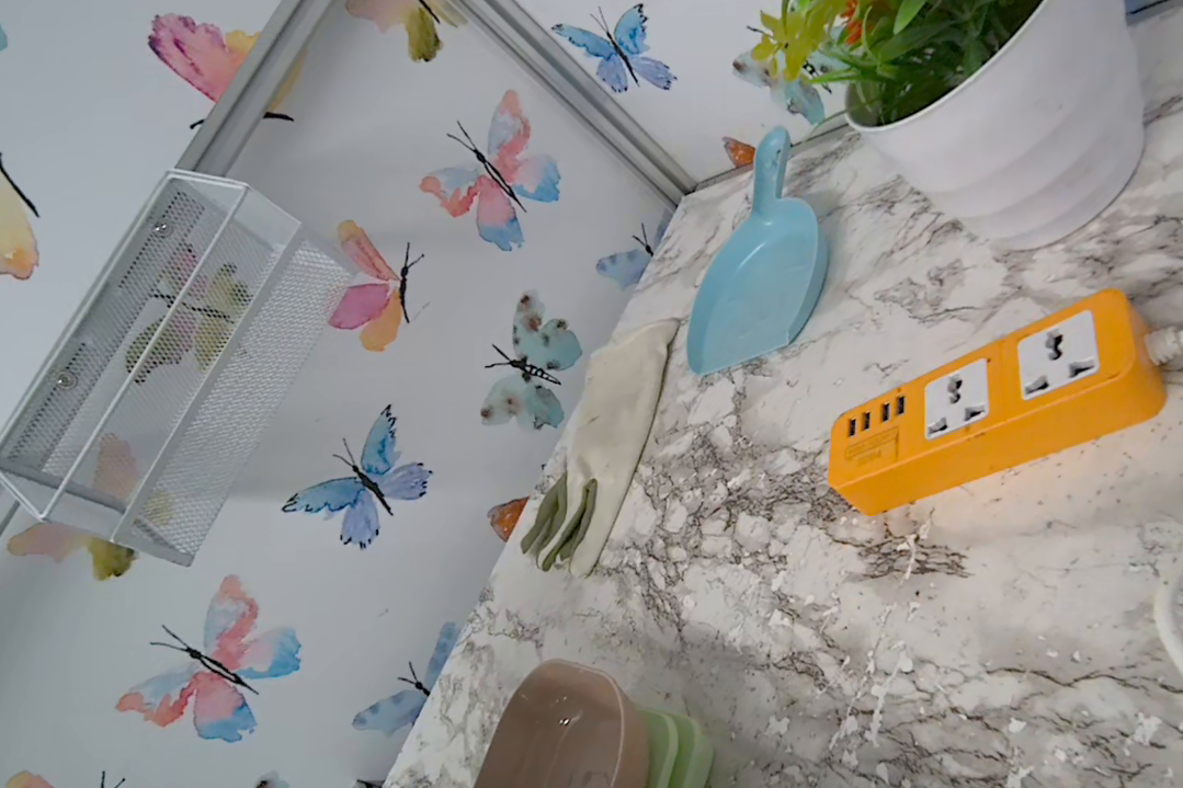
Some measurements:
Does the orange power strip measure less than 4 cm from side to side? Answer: no
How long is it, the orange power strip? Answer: 15.2 cm
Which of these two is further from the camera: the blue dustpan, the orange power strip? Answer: the blue dustpan
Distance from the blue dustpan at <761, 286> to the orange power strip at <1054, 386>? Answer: 32.8 cm
